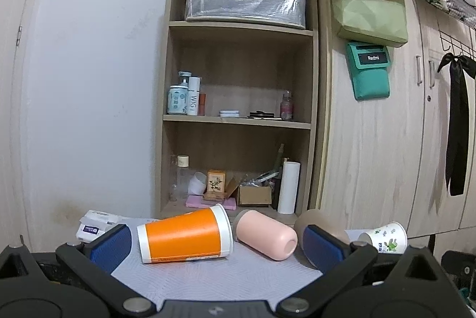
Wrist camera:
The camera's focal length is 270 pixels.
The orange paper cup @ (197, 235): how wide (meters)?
The orange paper cup @ (197, 235) measures 0.071 meters across.
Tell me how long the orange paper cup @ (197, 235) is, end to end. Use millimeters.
In real life, the orange paper cup @ (197, 235) is about 139 millimeters long.
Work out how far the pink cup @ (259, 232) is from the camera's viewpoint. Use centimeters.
The camera sees the pink cup @ (259, 232) at a depth of 44.4 centimeters.
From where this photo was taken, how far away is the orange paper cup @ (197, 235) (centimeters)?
The depth of the orange paper cup @ (197, 235) is 39.1 centimeters.
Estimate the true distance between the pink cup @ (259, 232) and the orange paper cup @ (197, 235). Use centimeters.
From the pink cup @ (259, 232) to the orange paper cup @ (197, 235) it is 11.6 centimeters.
